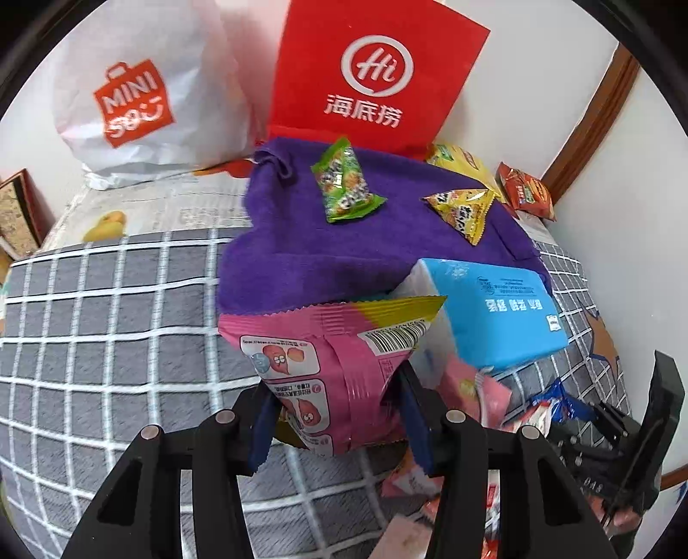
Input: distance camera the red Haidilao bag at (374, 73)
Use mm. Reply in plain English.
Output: The red Haidilao bag at (374, 73) sits 219 millimeters from the camera.
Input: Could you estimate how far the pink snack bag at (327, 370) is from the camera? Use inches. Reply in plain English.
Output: The depth of the pink snack bag at (327, 370) is 3.7 inches.
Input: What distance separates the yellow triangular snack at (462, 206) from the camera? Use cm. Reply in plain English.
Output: The range from the camera to the yellow triangular snack at (462, 206) is 27.6 centimeters.
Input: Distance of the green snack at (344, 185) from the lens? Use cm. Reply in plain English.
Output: The camera is separated from the green snack at (344, 185) by 23.6 centimeters.
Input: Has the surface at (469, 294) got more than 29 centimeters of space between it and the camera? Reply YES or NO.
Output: NO.
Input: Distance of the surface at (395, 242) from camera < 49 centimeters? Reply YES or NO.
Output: YES.
